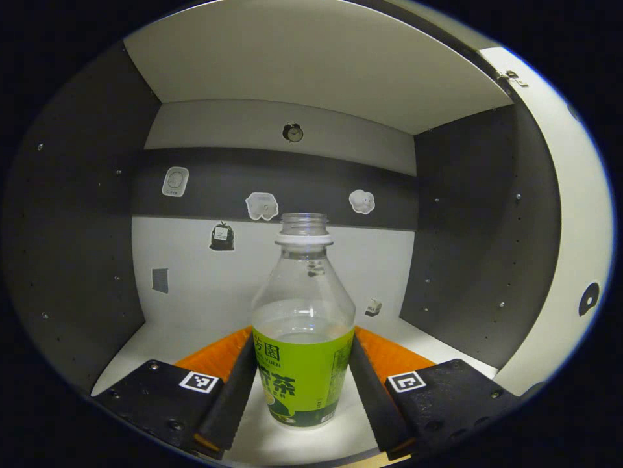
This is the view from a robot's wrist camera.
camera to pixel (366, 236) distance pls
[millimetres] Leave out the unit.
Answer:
330
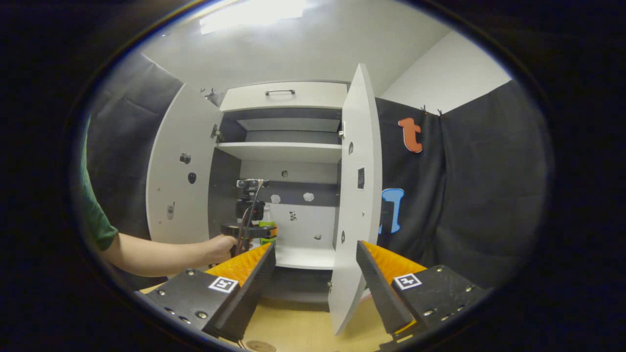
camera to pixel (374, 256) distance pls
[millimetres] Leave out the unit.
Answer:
110
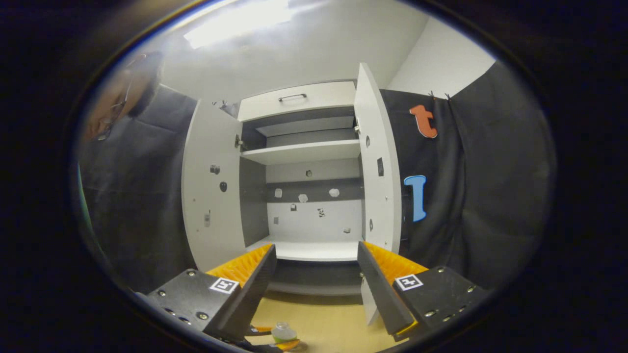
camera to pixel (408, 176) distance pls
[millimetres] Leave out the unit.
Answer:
797
